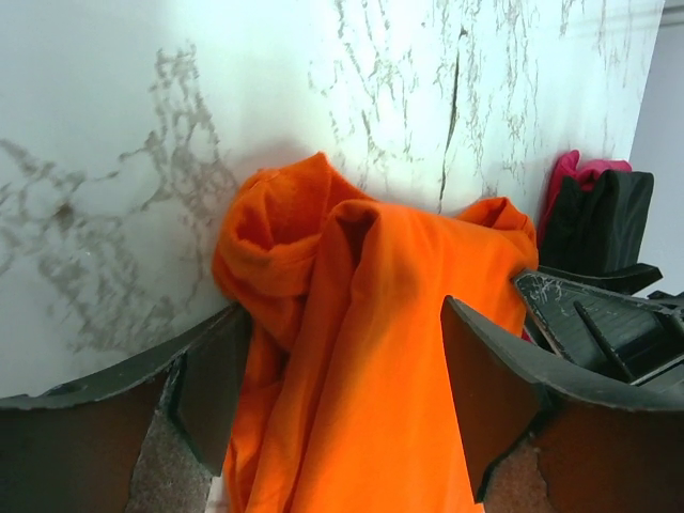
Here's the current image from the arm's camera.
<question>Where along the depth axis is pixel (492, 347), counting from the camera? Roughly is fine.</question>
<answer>Around 10 cm.</answer>
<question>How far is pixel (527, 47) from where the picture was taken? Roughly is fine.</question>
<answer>Around 28 cm.</answer>
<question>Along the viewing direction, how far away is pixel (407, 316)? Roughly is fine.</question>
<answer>Around 15 cm.</answer>
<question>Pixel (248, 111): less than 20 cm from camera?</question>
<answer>Yes.</answer>
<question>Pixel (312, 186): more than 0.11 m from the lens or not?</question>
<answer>Yes.</answer>
